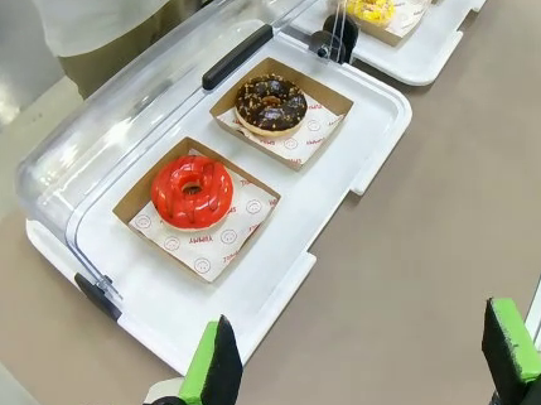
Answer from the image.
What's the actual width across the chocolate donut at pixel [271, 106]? About 9 cm across.
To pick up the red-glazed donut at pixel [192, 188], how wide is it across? Around 9 cm across.
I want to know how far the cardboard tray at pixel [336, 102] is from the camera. The camera is 61 cm from the cardboard tray at pixel [336, 102].
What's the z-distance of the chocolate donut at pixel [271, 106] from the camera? Maybe 57 cm.
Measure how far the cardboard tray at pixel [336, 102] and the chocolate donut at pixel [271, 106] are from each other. About 9 cm, straight-line.
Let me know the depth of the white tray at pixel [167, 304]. I'd say 45 cm.
